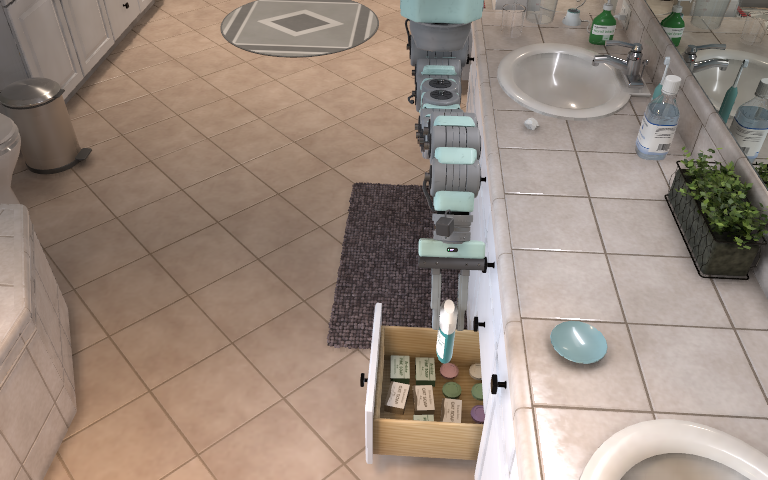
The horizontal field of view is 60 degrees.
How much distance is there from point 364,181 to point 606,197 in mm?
1576

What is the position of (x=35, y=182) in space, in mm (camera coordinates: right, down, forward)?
(-1584, -261, 3003)

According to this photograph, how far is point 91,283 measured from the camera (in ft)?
8.226

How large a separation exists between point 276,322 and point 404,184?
97.7cm

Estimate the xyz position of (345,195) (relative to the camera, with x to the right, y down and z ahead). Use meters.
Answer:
(-0.172, -0.199, 2.948)

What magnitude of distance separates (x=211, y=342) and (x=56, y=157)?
1367 mm

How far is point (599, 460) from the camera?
1039 millimetres

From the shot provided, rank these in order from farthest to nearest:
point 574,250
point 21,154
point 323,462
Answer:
1. point 21,154
2. point 323,462
3. point 574,250

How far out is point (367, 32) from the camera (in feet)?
14.093

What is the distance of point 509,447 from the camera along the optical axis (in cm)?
124.2

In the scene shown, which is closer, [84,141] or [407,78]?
[84,141]

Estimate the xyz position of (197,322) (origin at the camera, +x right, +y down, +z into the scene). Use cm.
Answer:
(-66.6, 29.5, 236.0)

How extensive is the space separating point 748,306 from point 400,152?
2.085m

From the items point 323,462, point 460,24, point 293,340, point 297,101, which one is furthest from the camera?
point 297,101

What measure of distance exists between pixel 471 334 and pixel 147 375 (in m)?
1.073

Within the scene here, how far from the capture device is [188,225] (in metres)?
2.777

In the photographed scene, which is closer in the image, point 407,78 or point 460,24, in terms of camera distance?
point 460,24

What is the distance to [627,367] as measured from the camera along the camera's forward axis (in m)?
1.198

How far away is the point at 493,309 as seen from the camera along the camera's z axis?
159.4 centimetres

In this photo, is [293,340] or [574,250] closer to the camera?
[574,250]

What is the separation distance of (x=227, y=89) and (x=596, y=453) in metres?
3.140

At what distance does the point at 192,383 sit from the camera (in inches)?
84.90

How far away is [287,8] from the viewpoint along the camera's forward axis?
4.596 metres
